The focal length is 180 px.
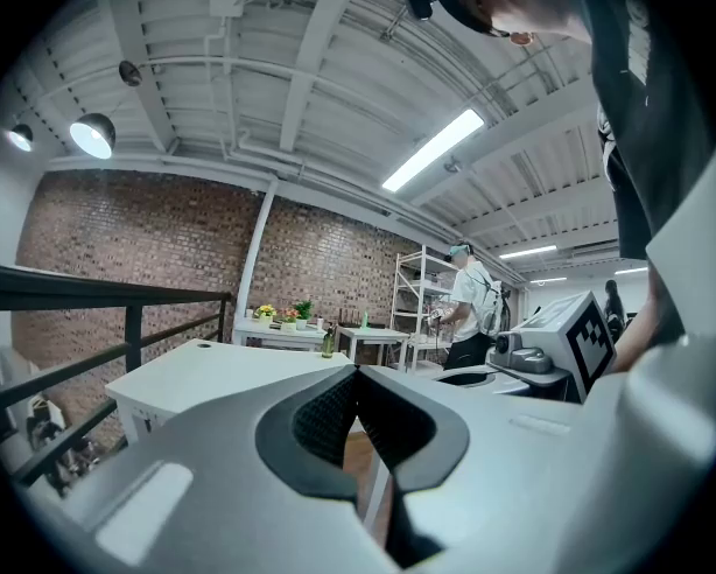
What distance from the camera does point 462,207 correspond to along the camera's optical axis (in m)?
2.53

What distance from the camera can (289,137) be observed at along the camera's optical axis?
1.34m

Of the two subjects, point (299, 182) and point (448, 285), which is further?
point (448, 285)

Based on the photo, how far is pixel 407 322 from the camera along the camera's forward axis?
270.3 centimetres

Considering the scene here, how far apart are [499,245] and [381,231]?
320.1cm

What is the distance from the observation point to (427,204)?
8.728 ft

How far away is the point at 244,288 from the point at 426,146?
83.67 inches

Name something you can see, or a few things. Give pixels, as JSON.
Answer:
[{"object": "person", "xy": [469, 315]}]

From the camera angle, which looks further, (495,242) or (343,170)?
(495,242)

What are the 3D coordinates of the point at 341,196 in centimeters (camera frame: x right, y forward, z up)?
(-23.8, 233.2, 129.2)

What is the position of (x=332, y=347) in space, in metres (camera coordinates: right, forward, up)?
(-0.120, 0.823, -0.291)

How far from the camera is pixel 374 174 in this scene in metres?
2.16

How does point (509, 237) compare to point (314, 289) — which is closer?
point (314, 289)

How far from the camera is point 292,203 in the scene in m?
2.03

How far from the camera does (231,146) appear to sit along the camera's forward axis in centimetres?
136.6

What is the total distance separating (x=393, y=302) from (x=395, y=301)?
42 mm

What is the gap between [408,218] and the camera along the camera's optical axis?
2.51m

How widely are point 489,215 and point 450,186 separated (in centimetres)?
137.4
